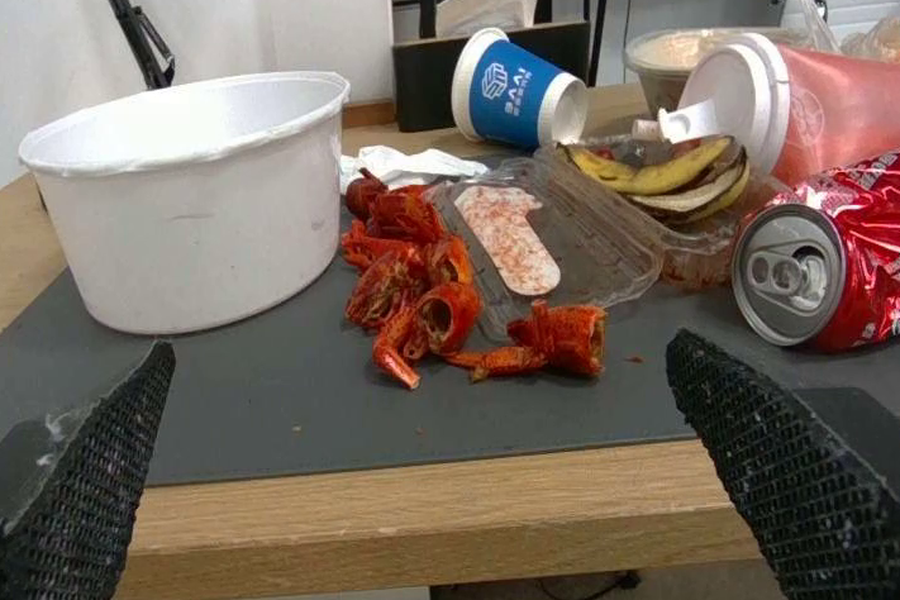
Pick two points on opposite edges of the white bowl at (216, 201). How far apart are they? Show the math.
Physical size ~ 17.2 cm
Opposite edges: (57, 235), (337, 176)
Size in pixels = sqrt((337 - 57)**2 + (235 - 176)**2) = 286 px
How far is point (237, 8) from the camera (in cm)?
78.5
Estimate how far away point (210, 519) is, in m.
0.25
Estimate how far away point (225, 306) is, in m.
0.37
